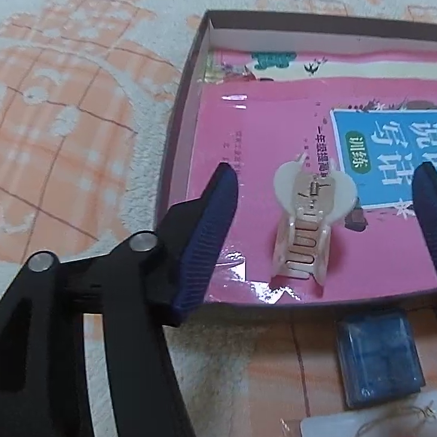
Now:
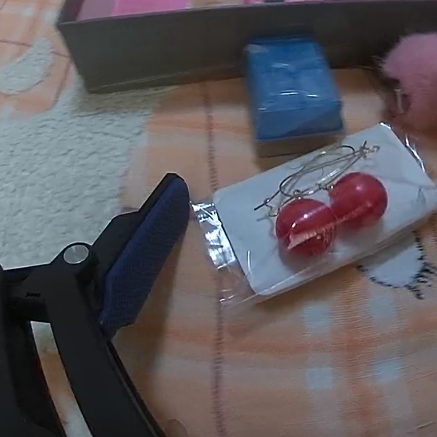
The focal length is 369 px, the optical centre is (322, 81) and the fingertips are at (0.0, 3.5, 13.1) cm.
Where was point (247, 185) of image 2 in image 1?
[330, 420]
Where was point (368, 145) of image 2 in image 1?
[432, 408]
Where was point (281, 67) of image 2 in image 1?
[376, 351]
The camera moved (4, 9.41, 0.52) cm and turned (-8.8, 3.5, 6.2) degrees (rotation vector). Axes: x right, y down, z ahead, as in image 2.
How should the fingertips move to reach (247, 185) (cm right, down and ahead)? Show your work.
Same point in image 1: (330, 420)
Lens distortion: too large to triangulate
Depth ≈ 11.1 cm
Right of the camera ≈ -2.4 cm
Down from the camera ≈ 3.2 cm
From the fingertips = (right, down, depth) − fingertips = (-2.4, 3.2, 11.1) − (0.0, 3.5, 13.1) = (-2.4, -0.3, -2.0) cm
Between the fingers? maybe
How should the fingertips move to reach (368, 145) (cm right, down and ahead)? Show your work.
Same point in image 1: (432, 408)
Lens distortion: too large to triangulate
Depth ≈ 12.5 cm
Right of the camera = (x − centre x) × depth / focal length = (368 − 322) × 12.5 / 369 = 1.6 cm
Down from the camera = (y − centre y) × depth / focal length = (145 − 81) × 12.5 / 369 = 2.2 cm
From the fingertips = (right, down, depth) − fingertips = (1.6, 2.2, 12.5) − (0.0, 3.5, 13.1) = (1.6, -1.3, -0.6) cm
Between the fingers? maybe
